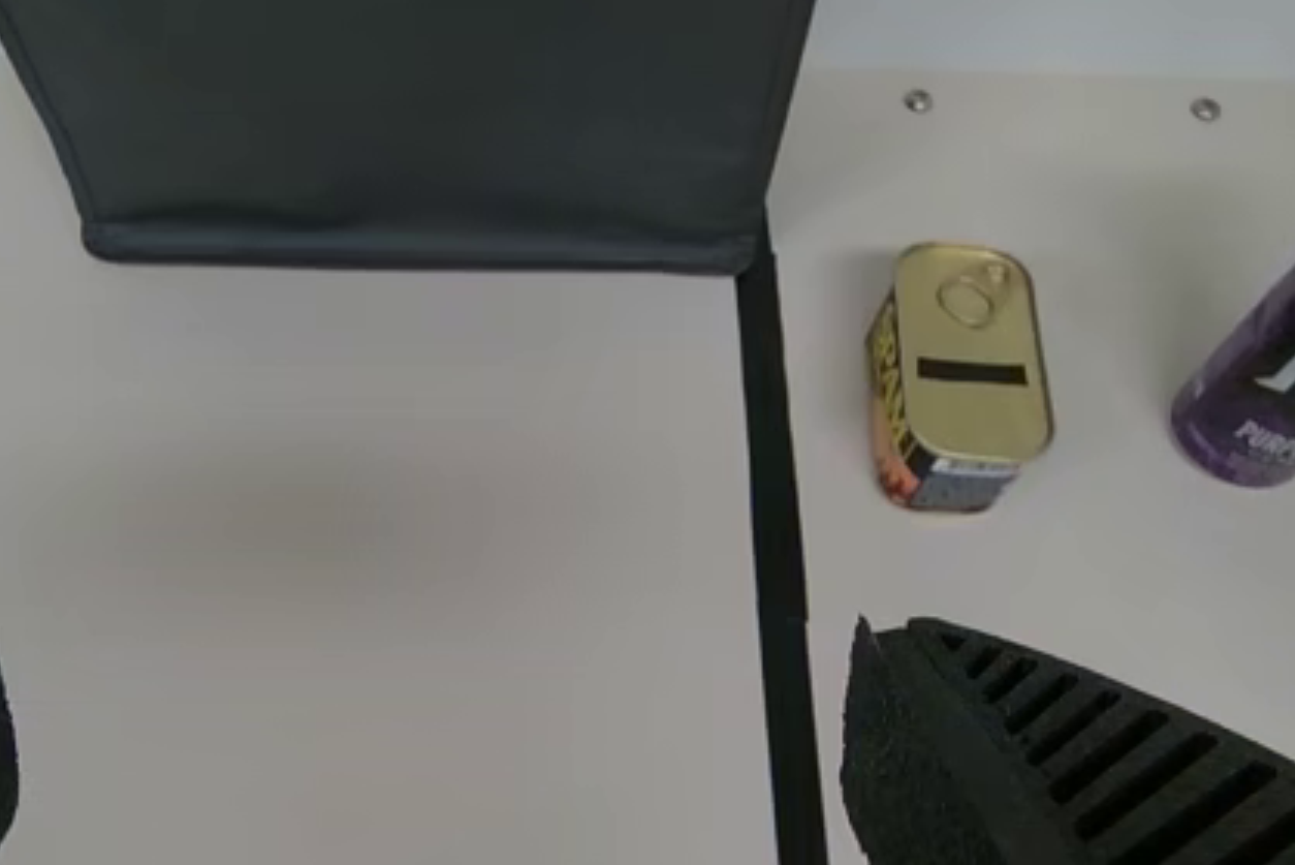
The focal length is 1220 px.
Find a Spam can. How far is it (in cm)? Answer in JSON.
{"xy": [952, 345], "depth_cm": 47.5}
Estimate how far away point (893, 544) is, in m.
0.490
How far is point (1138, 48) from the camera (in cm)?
59.2
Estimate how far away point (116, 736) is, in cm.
45.0
